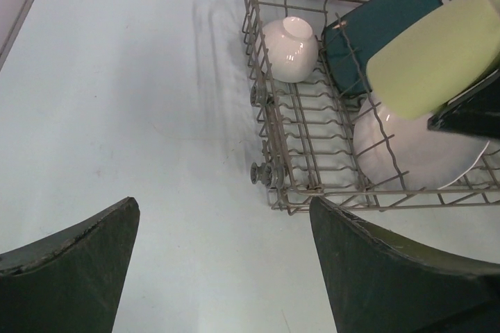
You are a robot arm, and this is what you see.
**Question:** Does a rightward nudge carry the yellow-green mug toward the centre or away from the centre of the image?
A. toward the centre B. away from the centre
**Answer:** B

**Question:** If the yellow-green mug slid a bit rightward in the camera's view, would the room between it and the gripper become smaller or larger?
A. larger B. smaller
**Answer:** A

